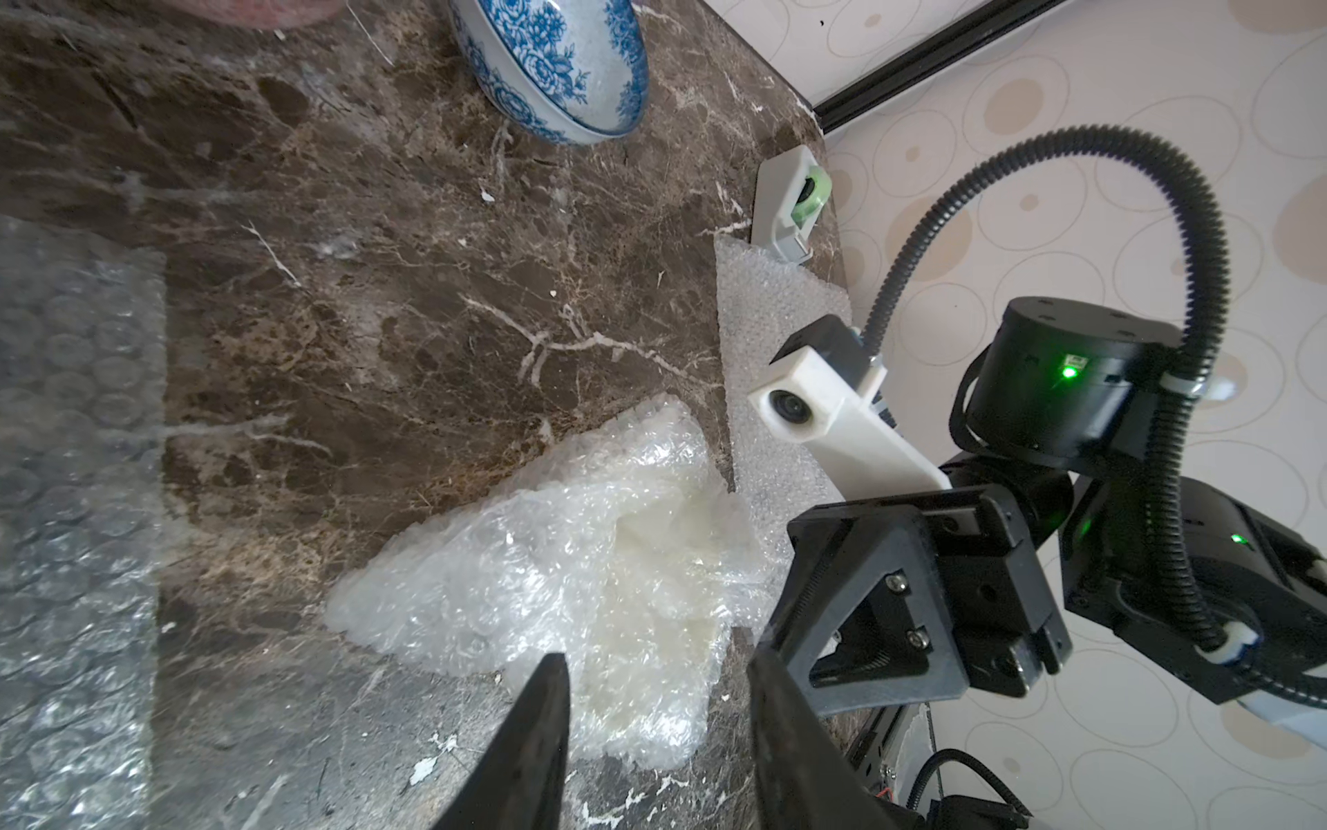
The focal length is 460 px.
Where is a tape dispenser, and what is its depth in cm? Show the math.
Position in the image: (791, 209)
Endpoints: (785, 261), (797, 146)
Apparent size = √((797 - 785)² + (261 - 146)²) = 116 px
Actual size ≈ 11.1 cm
Depth = focal length · actual size / apparent size = 460 · 11.1 / 116 = 44.0 cm
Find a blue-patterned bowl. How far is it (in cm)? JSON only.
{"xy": [552, 64], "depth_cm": 27.5}
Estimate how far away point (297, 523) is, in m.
0.172
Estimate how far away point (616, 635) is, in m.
0.193
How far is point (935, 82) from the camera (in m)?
0.621
